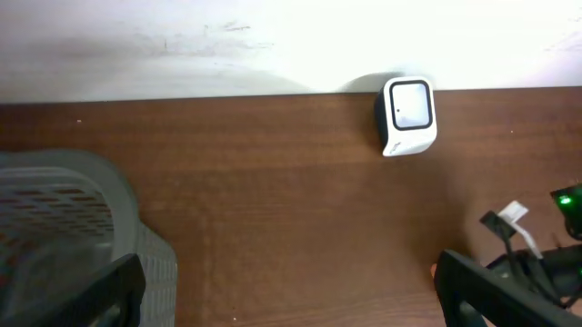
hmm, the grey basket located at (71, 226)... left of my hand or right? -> left
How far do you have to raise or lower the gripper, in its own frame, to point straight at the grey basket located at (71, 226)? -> down 17.9cm
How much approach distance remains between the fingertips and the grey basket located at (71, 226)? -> 24.8cm
